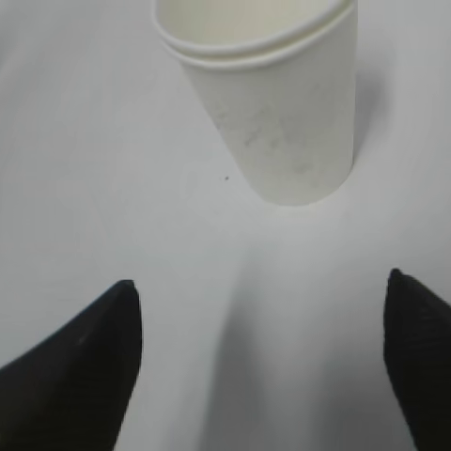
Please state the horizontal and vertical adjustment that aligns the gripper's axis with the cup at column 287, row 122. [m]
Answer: right 0.010, then up 0.034
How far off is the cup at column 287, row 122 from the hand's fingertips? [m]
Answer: 0.068
